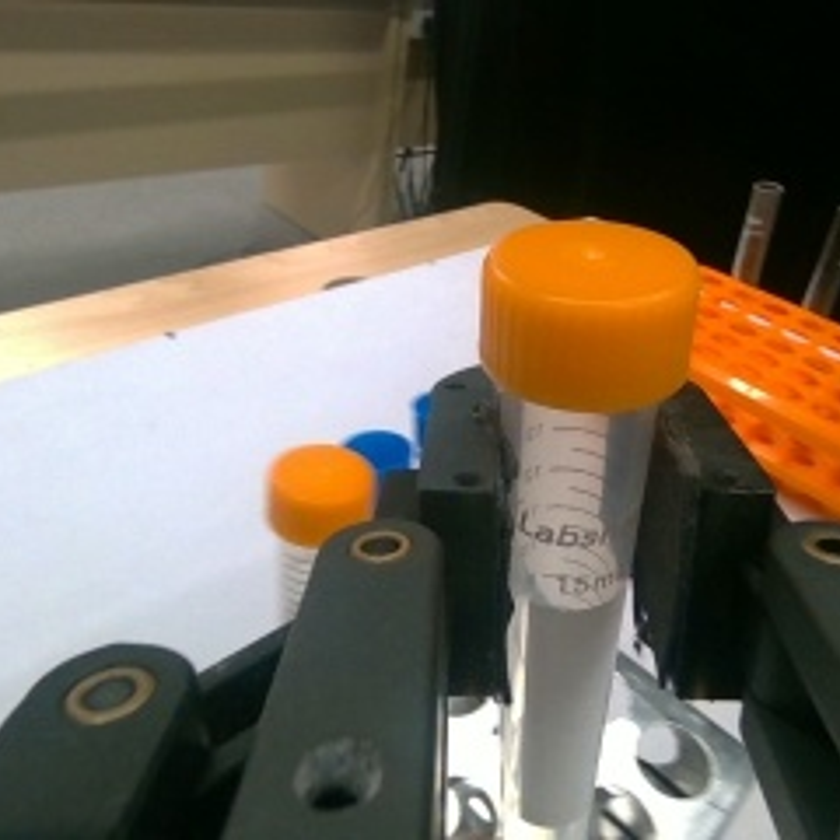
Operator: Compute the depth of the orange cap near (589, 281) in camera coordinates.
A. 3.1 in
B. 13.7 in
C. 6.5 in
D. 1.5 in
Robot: A
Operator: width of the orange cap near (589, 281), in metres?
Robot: 0.022 m.
